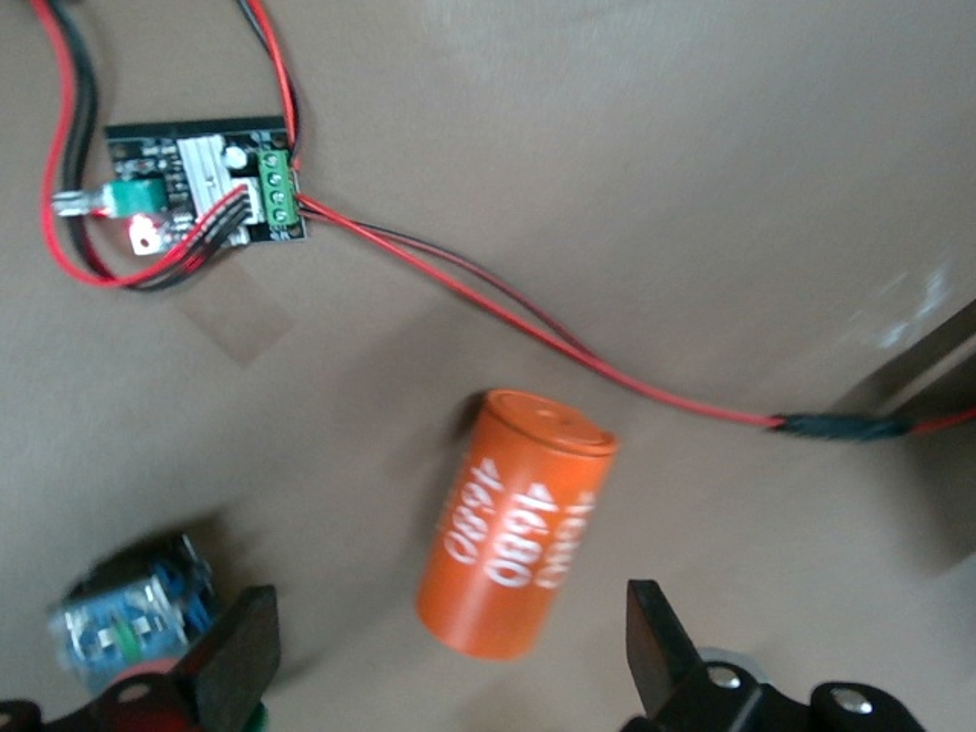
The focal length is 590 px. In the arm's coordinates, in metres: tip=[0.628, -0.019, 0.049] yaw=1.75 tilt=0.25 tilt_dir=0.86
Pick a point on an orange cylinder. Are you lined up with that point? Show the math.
Orange cylinder: at (519, 525)
Spot straight below the gripper: (447, 544)
Error right in the image ≈ 0.022 m
Error up in the image ≈ 0.010 m
Image right, in the arm's axes = (cos(yaw), sin(yaw)) = (cos(1.75), sin(1.75)) = (-0.178, 0.984)
Image up, in the arm's axes = (-sin(yaw), cos(yaw)) = (-0.984, -0.178)
Move = error right × image right + error up × image up = 0.022 × (-0.178, 0.984) + 0.010 × (-0.984, -0.178) = (-0.014, 0.020) m
Goal = tip + move = (0.628, -0.019) + (-0.014, 0.020) = (0.614, 0.001) m
Length of the move = √((-0.014)² + 0.020²) = 0.024 m
Lined up (within 0.02 m)? 0.024 ≥ 0.02, so no
